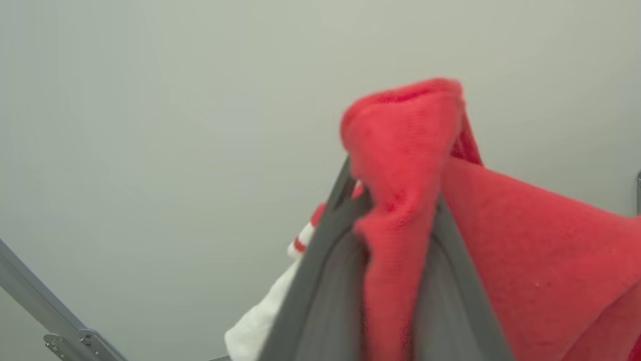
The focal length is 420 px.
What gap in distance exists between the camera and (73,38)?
497mm

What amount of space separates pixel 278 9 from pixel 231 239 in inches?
14.17

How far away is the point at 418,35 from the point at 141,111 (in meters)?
0.363

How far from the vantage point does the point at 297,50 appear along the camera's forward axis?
496mm

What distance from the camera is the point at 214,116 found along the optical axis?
1.806 ft

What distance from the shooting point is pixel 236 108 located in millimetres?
544

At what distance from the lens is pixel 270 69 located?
512 mm

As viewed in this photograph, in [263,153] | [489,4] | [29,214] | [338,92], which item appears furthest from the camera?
[29,214]

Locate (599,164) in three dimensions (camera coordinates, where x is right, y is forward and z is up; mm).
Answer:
(417, 579, 21)

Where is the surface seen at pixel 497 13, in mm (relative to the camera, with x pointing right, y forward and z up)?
(212, 460, 201)

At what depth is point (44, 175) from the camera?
61.0 centimetres

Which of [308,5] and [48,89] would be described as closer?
[308,5]

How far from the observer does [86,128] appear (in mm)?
565

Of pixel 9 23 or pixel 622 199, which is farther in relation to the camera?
pixel 622 199

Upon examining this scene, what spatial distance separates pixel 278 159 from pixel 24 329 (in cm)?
51.1

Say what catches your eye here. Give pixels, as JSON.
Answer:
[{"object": "garment", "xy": [549, 284]}]

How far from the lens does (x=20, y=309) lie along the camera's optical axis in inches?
29.07

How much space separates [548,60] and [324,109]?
11.72 inches
